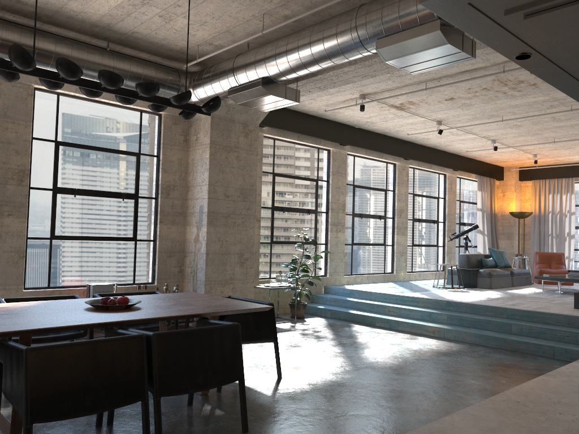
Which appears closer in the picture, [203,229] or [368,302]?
[203,229]

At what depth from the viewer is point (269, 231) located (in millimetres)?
8928

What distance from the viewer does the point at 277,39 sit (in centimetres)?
567

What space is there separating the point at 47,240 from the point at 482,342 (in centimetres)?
583

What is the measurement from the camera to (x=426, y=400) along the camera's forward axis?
431cm

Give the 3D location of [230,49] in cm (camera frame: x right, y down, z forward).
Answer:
(-77, -218, 653)

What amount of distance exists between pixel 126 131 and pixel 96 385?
4.92 m

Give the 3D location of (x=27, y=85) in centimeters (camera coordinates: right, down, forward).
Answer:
(-322, -162, 617)

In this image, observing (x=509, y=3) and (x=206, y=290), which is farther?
(x=206, y=290)

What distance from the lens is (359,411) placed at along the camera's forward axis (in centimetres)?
398

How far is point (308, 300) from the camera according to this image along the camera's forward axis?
947 cm

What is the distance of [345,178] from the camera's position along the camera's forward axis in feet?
33.6

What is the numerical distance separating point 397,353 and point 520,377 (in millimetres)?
1414

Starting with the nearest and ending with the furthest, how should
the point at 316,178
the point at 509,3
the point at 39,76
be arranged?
the point at 509,3, the point at 39,76, the point at 316,178

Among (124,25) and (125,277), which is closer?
(124,25)

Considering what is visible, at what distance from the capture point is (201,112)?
4670 millimetres

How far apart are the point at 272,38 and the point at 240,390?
429 cm

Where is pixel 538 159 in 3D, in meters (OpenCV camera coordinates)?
(6.60, -1.54, 13.31)

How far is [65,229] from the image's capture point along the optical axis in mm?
6526

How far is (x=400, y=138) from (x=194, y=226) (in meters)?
5.72

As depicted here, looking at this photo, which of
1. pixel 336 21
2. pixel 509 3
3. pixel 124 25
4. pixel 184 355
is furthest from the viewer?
pixel 124 25

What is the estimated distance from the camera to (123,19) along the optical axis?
5.71 m

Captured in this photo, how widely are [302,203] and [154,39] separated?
13.9ft
